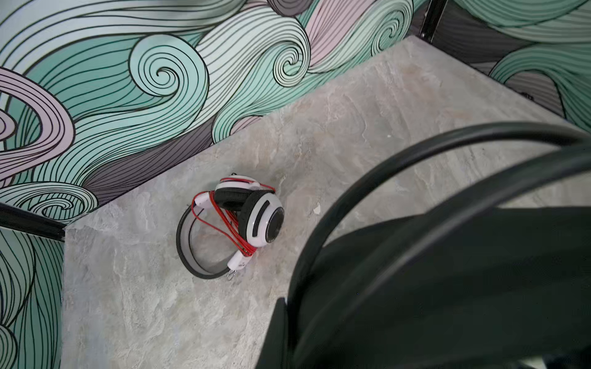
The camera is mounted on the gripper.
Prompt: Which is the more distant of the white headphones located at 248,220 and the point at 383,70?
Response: The point at 383,70

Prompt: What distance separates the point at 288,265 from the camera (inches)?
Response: 15.9in

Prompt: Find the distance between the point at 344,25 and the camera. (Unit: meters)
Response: 0.549m

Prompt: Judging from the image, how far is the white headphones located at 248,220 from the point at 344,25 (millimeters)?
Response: 540mm

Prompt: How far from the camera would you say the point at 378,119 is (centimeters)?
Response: 52.8cm

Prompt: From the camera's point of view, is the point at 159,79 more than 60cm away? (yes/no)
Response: No

